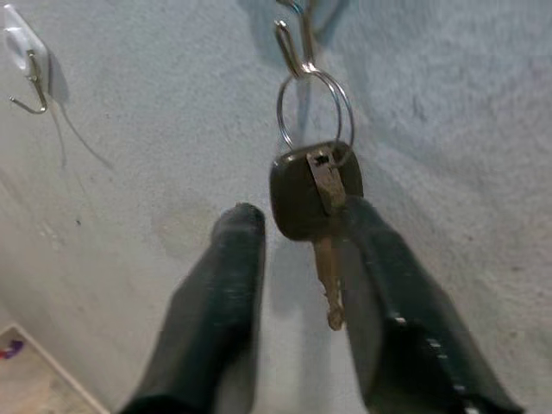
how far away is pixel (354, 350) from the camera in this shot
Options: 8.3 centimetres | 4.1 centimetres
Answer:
8.3 centimetres
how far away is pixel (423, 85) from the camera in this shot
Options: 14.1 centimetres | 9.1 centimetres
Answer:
9.1 centimetres
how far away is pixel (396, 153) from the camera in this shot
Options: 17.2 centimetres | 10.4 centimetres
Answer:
10.4 centimetres
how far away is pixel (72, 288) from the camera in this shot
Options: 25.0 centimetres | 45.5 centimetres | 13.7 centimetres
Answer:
45.5 centimetres
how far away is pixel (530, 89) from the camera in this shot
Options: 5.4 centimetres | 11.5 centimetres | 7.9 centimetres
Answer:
7.9 centimetres
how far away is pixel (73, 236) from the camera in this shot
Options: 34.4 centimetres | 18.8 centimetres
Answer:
34.4 centimetres
